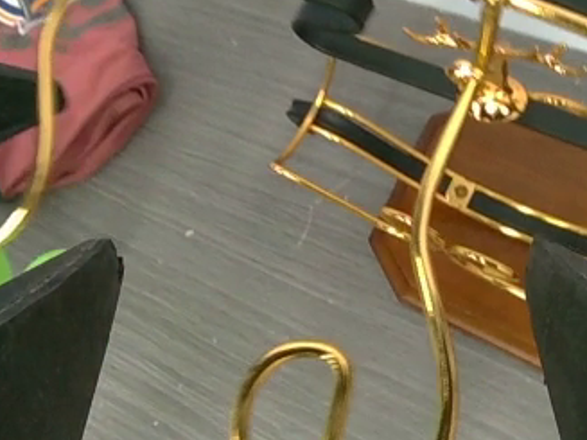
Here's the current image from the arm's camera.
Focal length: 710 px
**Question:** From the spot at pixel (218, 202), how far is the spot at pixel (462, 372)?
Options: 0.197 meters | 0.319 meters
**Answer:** 0.197 meters

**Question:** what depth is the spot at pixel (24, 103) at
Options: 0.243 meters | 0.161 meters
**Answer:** 0.243 meters

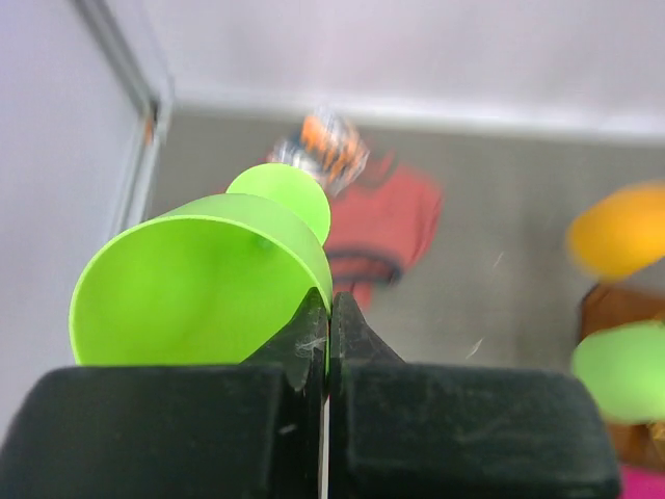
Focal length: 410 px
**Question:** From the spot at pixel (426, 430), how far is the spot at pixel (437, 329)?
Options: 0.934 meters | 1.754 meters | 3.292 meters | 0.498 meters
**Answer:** 0.498 meters

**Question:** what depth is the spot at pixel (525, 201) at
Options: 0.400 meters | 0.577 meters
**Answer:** 0.577 meters

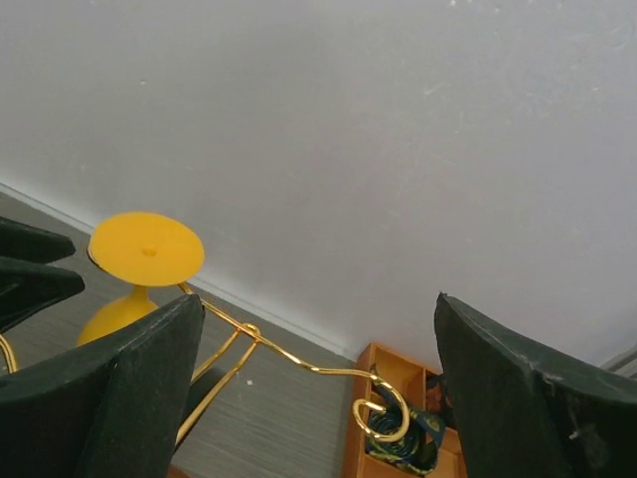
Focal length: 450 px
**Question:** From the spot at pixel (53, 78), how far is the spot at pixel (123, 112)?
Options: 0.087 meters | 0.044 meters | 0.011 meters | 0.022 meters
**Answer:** 0.087 meters

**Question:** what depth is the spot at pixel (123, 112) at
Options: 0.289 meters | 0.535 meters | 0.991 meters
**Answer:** 0.535 meters

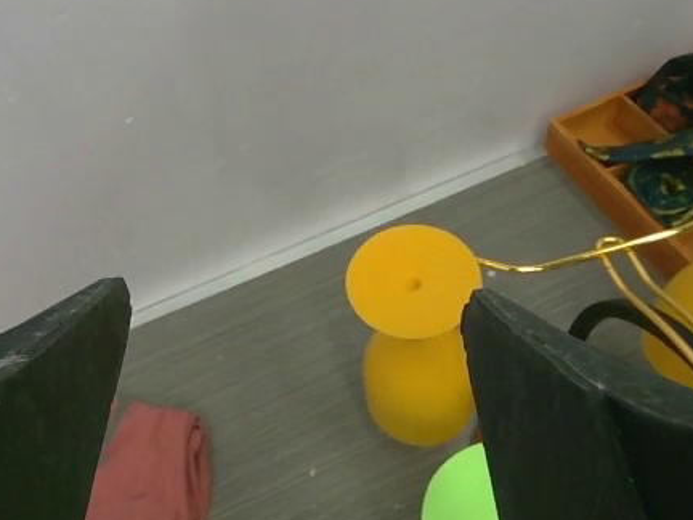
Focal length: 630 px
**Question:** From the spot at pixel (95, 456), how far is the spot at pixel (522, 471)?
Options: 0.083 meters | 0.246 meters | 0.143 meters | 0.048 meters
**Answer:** 0.083 meters

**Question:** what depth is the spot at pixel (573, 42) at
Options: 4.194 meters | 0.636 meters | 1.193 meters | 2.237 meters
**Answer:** 0.636 meters

